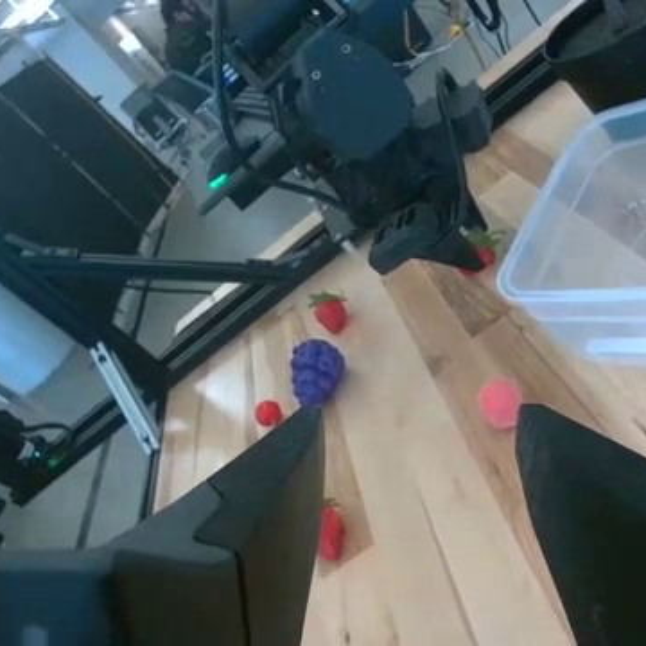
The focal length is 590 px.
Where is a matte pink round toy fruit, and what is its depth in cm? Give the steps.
Position in the image: (501, 397)
Edges: (500, 379), (500, 427)
Apparent span = 427 − 379 = 48 px
Actual span ≈ 3.1 cm
Distance from the camera = focal length × actual span / apparent span = 590 × 3.1 / 48 = 38.1 cm
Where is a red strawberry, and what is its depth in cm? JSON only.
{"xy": [325, 304], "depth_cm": 59.4}
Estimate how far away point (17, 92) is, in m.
3.844
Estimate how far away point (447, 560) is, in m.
0.347
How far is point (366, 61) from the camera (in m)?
0.345
